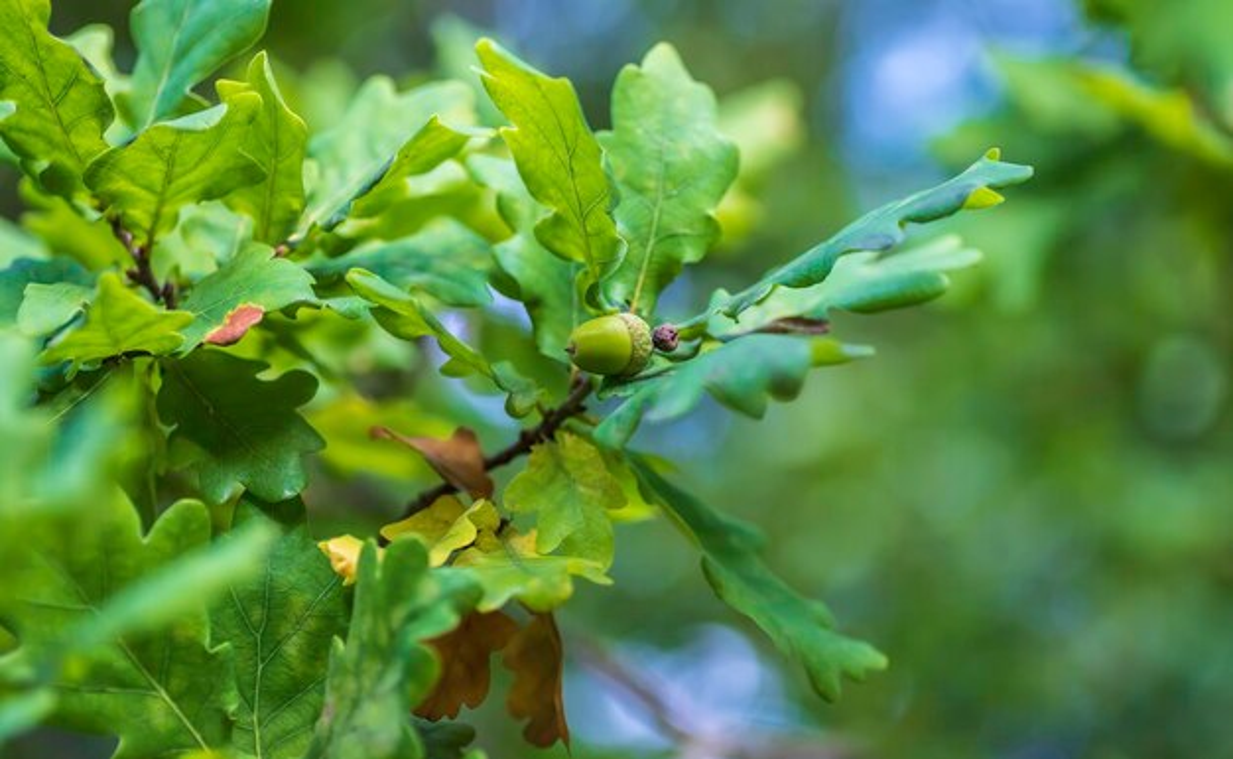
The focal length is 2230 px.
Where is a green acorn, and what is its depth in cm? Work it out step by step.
Location: (611, 345)
Edge pixels: (566, 347), (650, 342)
Size in pixels = √((650 - 566)² + (347 - 342)²) = 84 px
Physical size ≈ 2.1 cm
Distance from the camera = focal length × physical size / size in pixels = 2230 × 2.1 / 84 = 55.8 cm
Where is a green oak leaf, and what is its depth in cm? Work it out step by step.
Location: (879, 229)
Edge pixels: (682, 328), (1029, 166)
Size in pixels = √((1029 - 682)² + (328 - 166)²) = 383 px
Physical size ≈ 9.0 cm
Distance from the camera = focal length × physical size / size in pixels = 2230 × 9.0 / 383 = 52.4 cm
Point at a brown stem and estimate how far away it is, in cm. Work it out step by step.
Location: (515, 446)
Edge pixels: (400, 517), (589, 393)
Size in pixels = √((589 - 400)² + (517 - 393)²) = 226 px
Physical size ≈ 5.8 cm
Distance from the camera = focal length × physical size / size in pixels = 2230 × 5.8 / 226 = 57.2 cm
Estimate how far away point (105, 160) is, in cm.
53.5
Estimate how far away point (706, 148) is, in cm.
58.8
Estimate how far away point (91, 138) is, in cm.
54.1
